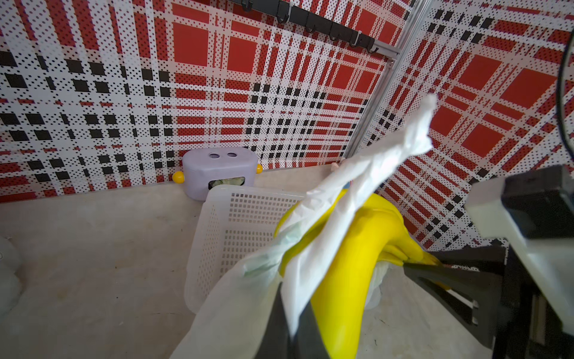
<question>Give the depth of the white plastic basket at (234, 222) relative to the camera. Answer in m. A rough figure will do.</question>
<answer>0.53 m.</answer>
